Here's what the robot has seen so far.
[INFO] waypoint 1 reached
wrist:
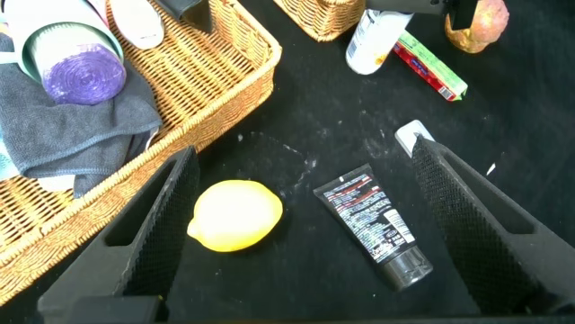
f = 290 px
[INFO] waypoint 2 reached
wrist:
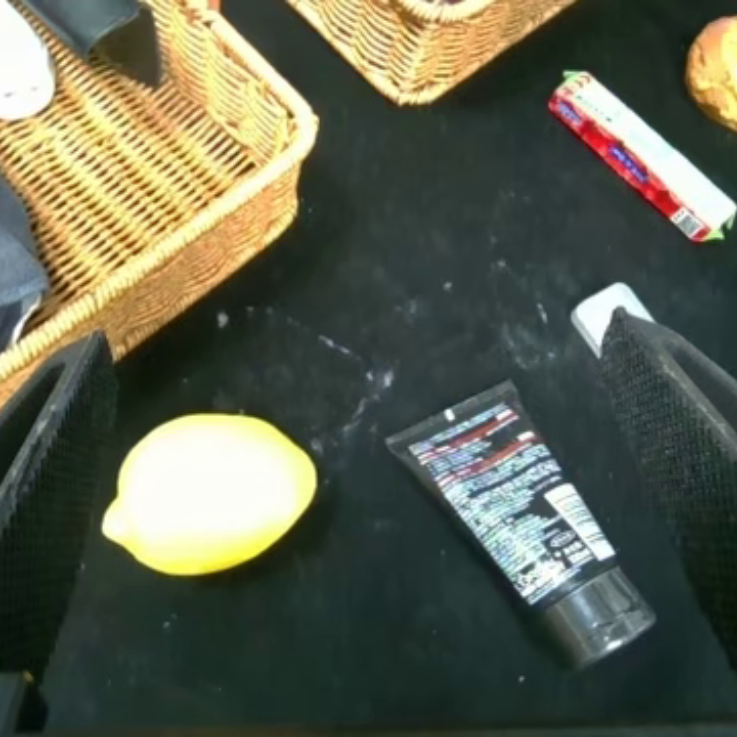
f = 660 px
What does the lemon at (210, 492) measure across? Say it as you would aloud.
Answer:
Three inches.
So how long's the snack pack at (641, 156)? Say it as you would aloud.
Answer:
Five inches.
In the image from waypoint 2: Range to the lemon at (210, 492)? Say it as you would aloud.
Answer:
Ten inches.
